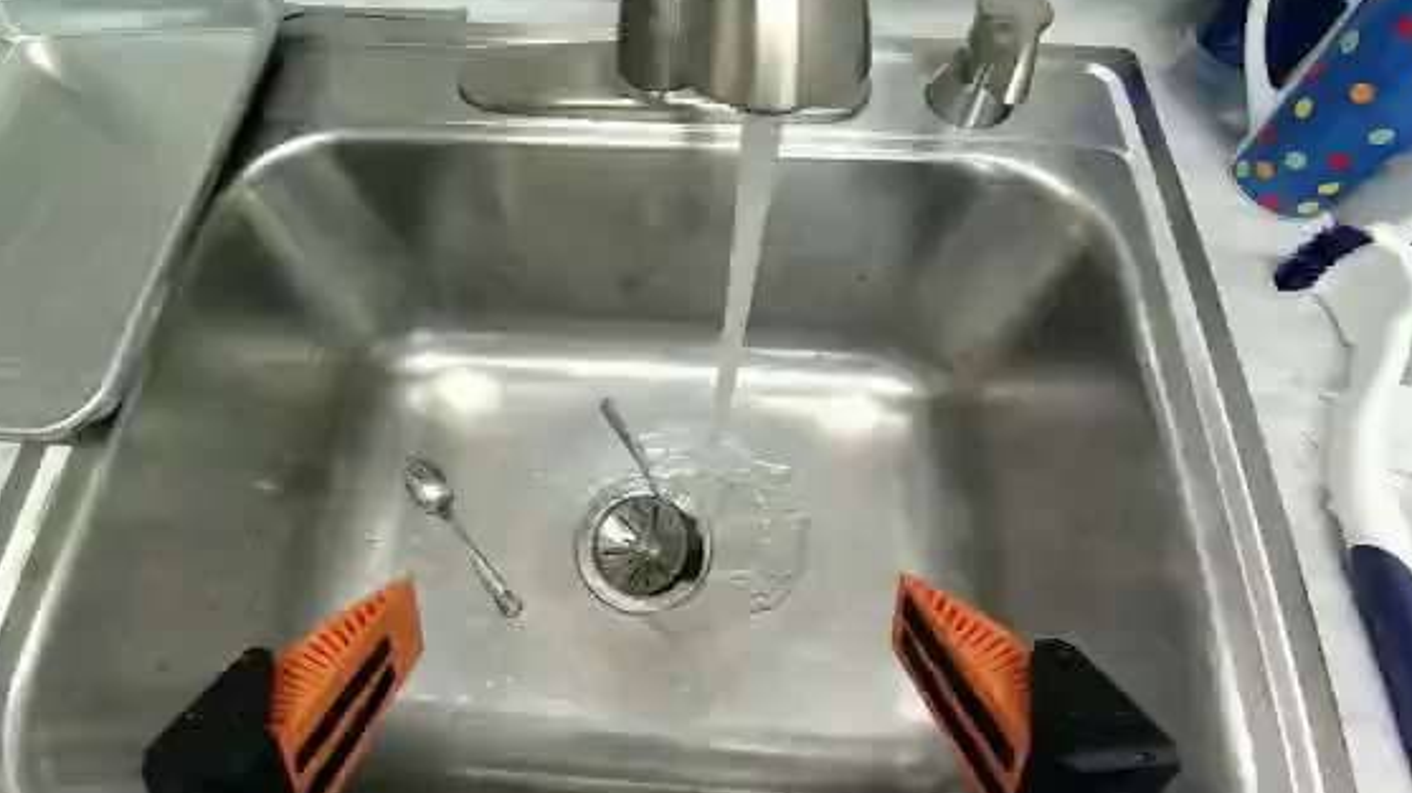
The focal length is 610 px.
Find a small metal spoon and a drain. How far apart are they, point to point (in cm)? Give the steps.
Small metal spoon: pixel (429, 490), depth ≈ 51.5 cm
Drain: pixel (642, 553), depth ≈ 51.0 cm
Gap across the image ≈ 18.9 cm
Depth gap = 51.5 - 51.0 = 0.5 cm
Distance = sqrt(gap across the image^2 + depth gap^2) = sqrt(18.9^2 + 0.5^2) = 18.9 cm
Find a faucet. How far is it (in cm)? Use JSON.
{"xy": [744, 11], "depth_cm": 15.0}
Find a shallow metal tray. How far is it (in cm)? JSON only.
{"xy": [1, 244], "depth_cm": 35.4}
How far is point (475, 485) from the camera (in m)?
0.52
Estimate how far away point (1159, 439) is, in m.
0.31
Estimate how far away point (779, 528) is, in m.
0.51
